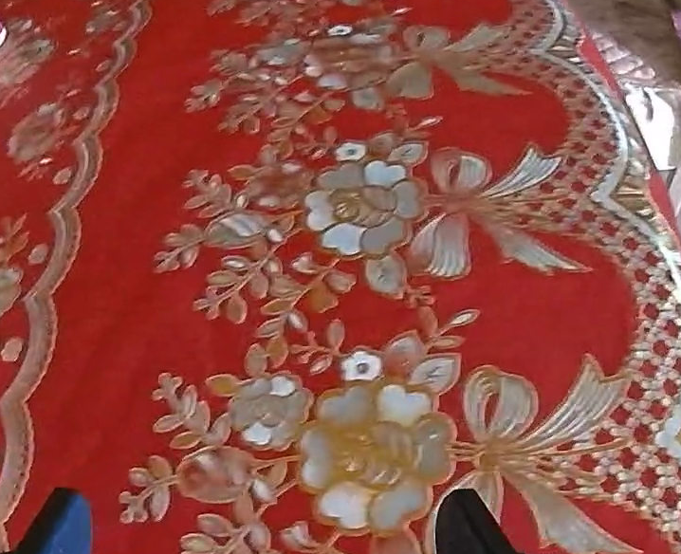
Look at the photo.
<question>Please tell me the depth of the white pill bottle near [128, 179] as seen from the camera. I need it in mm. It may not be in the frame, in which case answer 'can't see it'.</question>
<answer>can't see it</answer>
<question>How much distance separates the camera from the surface at [508, 440]? I need it in mm.</question>
<answer>about 183 mm</answer>
<question>Please give distance of the surface at [104, 189] from the surface at [248, 350]. I need it in mm.</question>
<answer>about 127 mm</answer>
